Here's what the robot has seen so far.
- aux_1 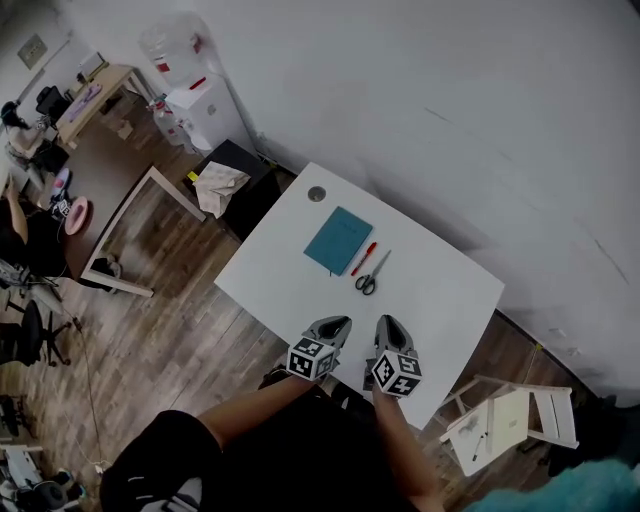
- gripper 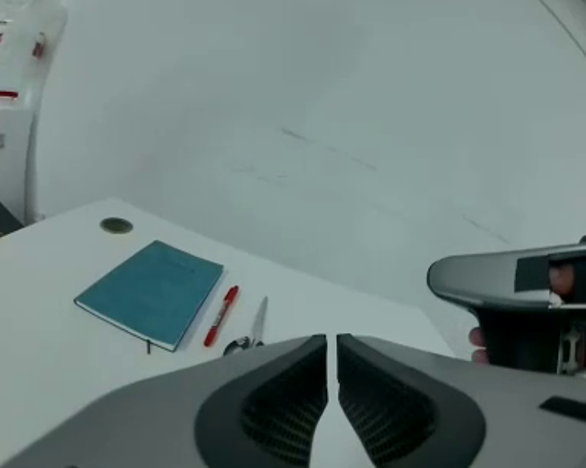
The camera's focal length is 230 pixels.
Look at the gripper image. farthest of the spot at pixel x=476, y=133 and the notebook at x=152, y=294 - The spot at pixel x=476, y=133
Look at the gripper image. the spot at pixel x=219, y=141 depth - 679 mm
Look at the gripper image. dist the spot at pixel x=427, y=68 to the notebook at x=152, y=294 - 906 mm
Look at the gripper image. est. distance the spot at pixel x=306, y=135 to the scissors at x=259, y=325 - 540 mm
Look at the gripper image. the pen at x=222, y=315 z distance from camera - 351 mm
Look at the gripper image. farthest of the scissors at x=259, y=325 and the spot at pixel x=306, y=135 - The spot at pixel x=306, y=135
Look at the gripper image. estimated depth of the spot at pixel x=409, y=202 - 698 mm
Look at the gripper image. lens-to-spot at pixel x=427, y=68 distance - 551 mm
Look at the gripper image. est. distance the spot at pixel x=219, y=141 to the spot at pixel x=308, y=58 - 367 mm
